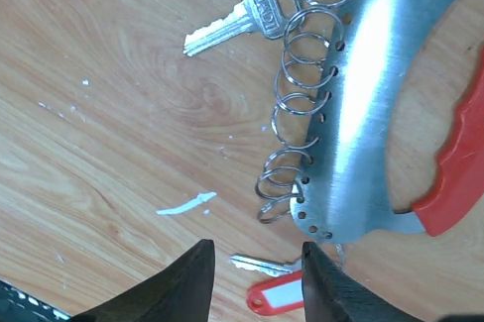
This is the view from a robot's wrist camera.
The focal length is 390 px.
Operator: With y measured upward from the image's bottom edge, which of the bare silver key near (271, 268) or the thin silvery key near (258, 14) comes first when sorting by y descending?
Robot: the thin silvery key
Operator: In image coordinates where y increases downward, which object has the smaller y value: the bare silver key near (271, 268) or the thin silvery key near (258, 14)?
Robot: the thin silvery key
